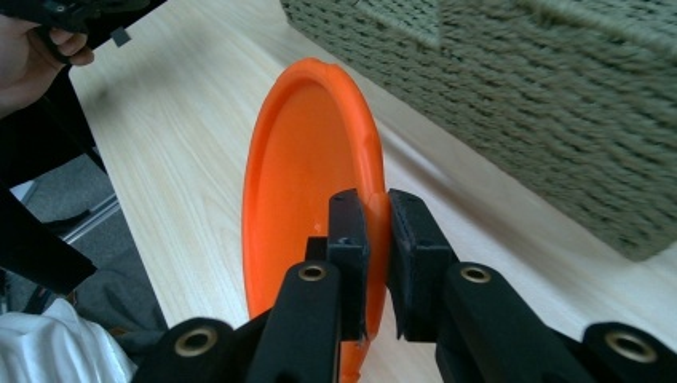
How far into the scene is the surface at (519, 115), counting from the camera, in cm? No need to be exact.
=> Roughly 19 cm
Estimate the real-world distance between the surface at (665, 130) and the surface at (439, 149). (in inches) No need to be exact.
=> Roughly 5 in
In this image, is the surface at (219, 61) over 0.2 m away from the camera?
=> Yes
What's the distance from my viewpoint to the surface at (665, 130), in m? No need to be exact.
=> Roughly 0.13 m
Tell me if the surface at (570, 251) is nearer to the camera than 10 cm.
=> No
